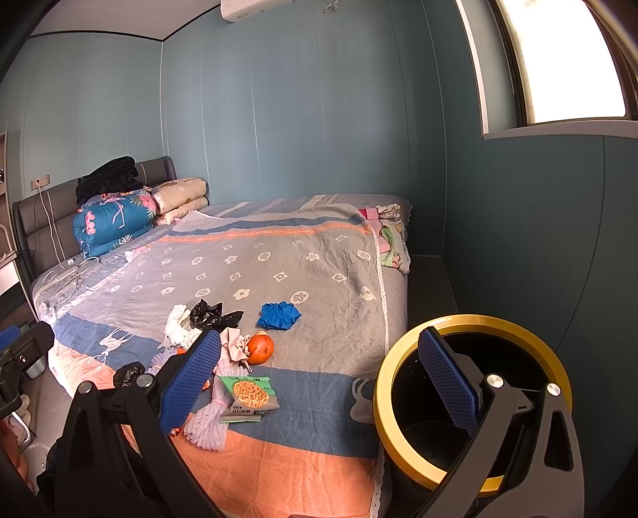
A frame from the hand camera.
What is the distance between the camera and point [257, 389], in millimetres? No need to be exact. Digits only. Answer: 287
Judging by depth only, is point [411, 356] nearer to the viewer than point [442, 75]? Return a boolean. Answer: True
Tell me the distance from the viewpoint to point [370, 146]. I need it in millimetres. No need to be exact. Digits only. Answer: 1595
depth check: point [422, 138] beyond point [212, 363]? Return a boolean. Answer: True
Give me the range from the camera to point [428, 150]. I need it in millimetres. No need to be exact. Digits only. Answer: 1470
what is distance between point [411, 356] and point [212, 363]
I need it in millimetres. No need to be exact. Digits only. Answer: 274
